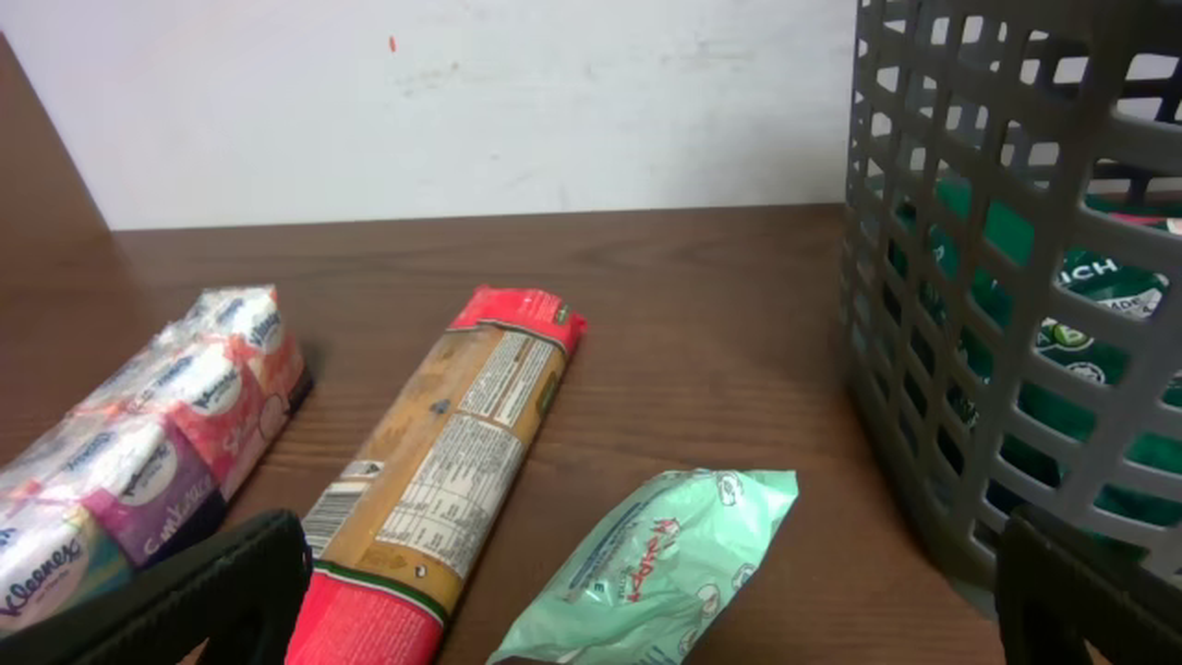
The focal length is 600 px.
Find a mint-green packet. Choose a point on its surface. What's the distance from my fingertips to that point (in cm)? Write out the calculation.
Where the fingertips would meet: at (588, 545), depth ≈ 9.5 cm
Mint-green packet: at (662, 564), depth ≈ 22.4 cm
Ahead = object depth − fingertip depth = 22.4 − 9.5 = 12.9 cm
Right of the fingertips ≈ 2.6 cm
Down from the fingertips ≈ 5.3 cm
Straight-line distance = √(ahead² + right² + down²) = √(12.9² + 2.6² + 5.3²) = 14.2 cm
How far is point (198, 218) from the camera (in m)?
0.633
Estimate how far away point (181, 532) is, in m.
0.279
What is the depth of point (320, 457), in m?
0.347
